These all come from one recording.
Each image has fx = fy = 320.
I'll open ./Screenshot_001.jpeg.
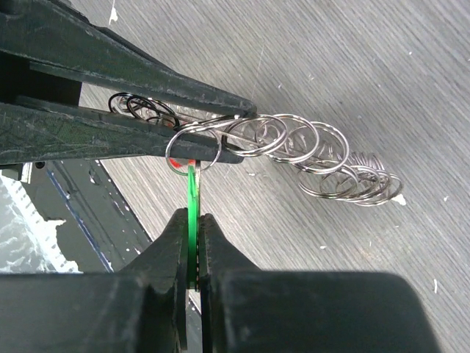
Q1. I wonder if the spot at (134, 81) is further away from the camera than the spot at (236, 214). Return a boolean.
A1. false

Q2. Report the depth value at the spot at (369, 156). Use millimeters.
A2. around 232 millimetres

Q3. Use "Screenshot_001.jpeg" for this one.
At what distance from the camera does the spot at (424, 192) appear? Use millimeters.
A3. around 228 millimetres

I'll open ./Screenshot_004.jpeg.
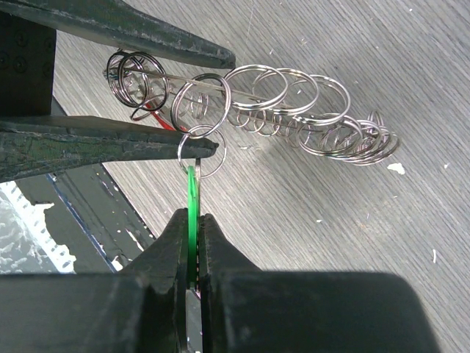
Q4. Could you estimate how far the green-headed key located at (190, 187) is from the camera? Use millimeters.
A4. around 111 millimetres

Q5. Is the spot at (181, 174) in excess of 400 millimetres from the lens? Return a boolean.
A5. false

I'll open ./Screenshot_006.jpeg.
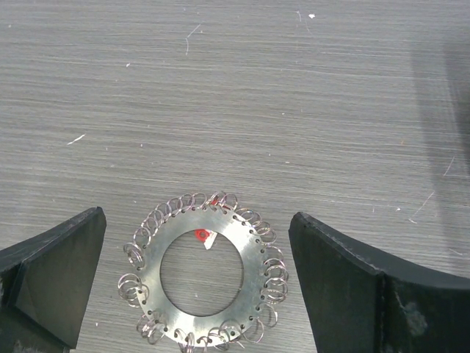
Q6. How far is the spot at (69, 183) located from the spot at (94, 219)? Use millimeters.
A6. around 257 millimetres

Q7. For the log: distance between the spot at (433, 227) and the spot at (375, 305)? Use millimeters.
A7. around 321 millimetres

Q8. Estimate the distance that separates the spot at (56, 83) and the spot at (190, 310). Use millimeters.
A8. around 334 millimetres

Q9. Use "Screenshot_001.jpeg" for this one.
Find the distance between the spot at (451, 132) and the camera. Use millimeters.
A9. around 220 millimetres

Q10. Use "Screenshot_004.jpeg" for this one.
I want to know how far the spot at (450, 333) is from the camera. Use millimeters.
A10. around 234 millimetres

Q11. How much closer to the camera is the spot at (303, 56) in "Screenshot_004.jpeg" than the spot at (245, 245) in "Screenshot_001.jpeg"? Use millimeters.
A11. 44 millimetres

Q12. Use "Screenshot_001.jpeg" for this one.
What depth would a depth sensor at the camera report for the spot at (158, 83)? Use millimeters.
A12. around 94 millimetres

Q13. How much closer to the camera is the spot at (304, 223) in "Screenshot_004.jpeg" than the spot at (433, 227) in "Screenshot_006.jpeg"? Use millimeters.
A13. 105 millimetres

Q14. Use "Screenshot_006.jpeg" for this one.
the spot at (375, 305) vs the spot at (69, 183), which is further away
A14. the spot at (69, 183)

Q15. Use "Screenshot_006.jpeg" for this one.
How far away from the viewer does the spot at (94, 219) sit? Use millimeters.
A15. around 133 millimetres

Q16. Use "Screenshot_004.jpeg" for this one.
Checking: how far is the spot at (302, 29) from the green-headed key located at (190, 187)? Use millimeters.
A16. around 163 millimetres

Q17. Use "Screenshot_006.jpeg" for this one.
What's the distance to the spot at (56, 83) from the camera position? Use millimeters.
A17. around 401 millimetres

